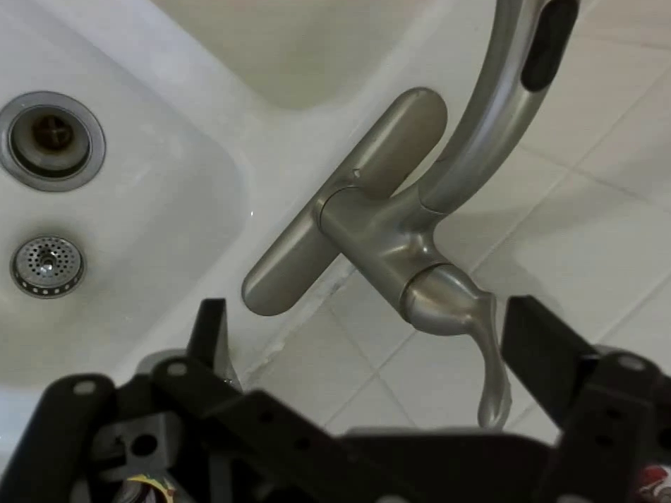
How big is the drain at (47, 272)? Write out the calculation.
True span ≈ 7.3 cm
Edge pixels: (47, 236), (47, 298)
Span in pixels = 298 − 236 = 62 px
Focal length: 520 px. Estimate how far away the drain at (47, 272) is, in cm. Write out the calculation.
Depth = focal length × true span / span in pixels = 520 × 7.3 / 62 = 61.2 cm
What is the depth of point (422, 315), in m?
0.335
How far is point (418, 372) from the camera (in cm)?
40.8
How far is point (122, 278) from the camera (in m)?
0.635
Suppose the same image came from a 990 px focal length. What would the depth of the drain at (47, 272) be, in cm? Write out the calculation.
Depth = focal length × true span / span in pixels = 990 × 7.3 / 62 = 116.6 cm
